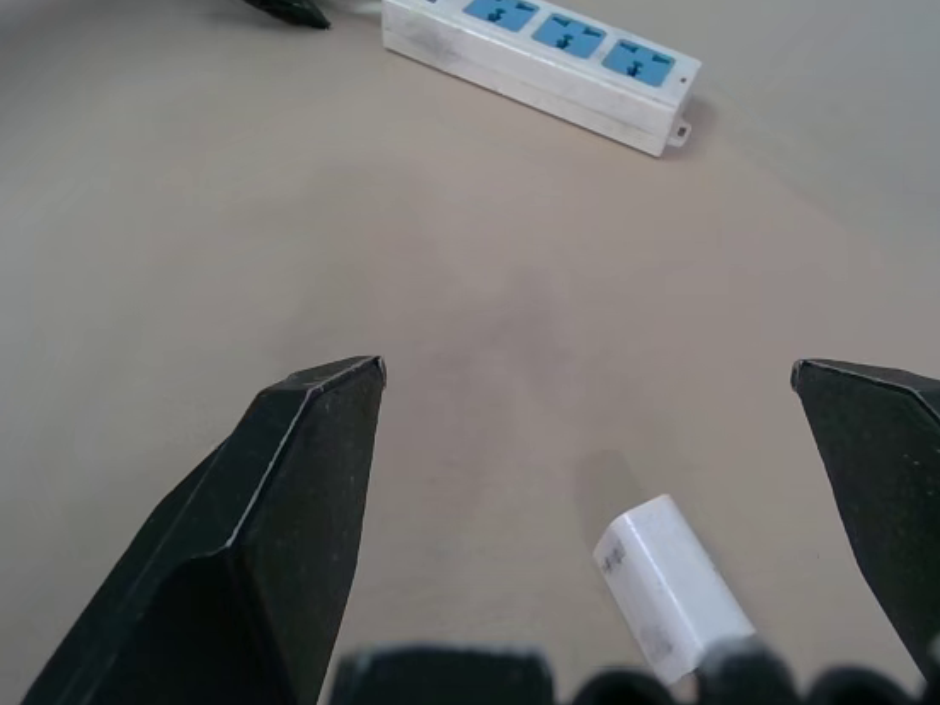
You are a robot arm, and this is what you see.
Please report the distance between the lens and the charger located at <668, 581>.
0.193 metres
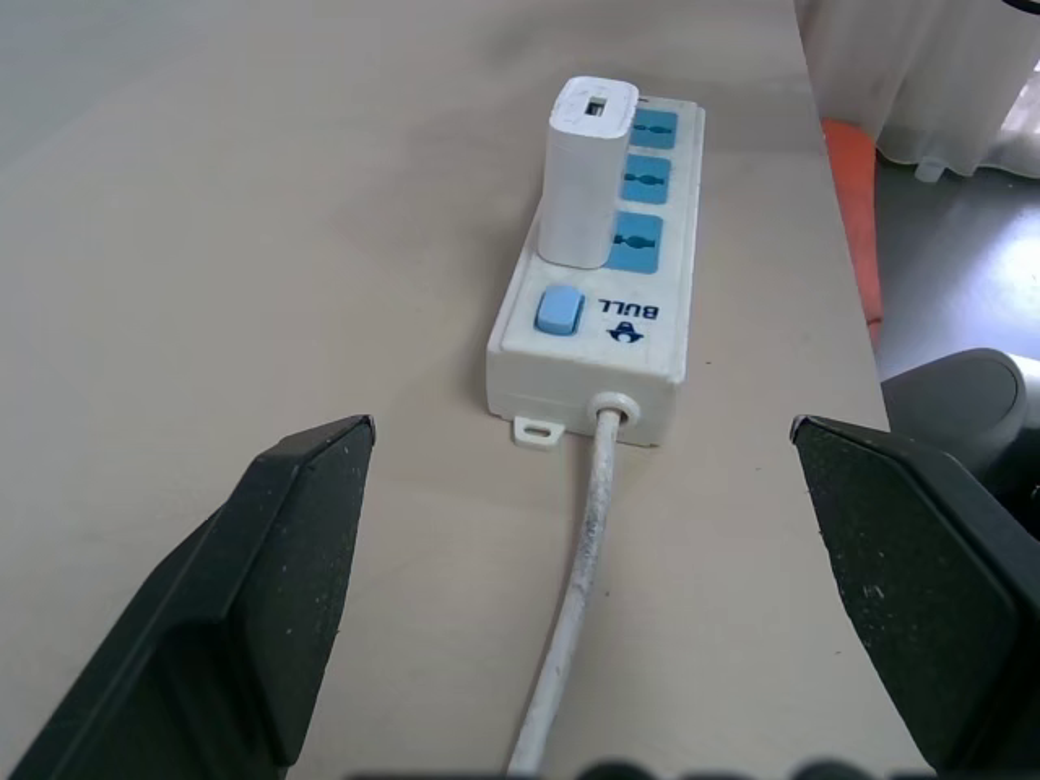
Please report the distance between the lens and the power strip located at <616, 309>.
0.195 metres
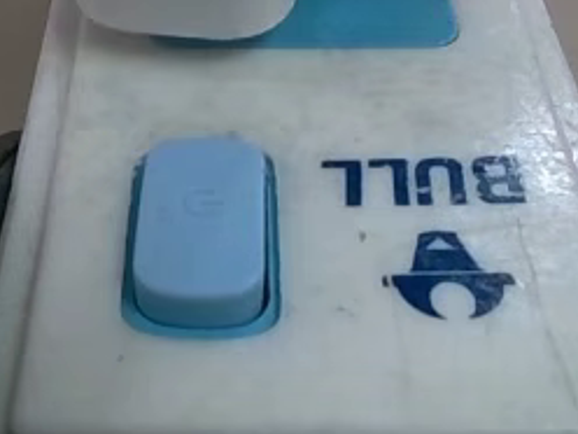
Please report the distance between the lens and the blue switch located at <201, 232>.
0.078 metres
